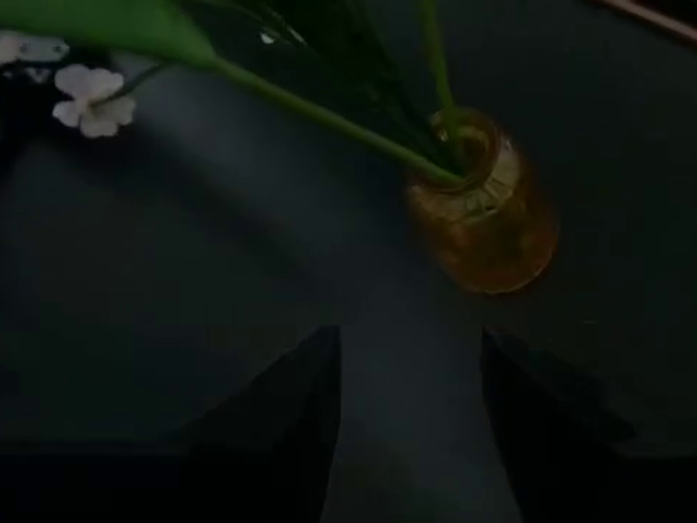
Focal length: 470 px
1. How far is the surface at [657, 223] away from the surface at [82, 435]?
Approx. 40.9cm
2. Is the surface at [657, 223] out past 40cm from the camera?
Nope
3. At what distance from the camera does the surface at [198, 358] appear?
Approx. 33.5cm
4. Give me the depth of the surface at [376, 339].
Approx. 28.4cm
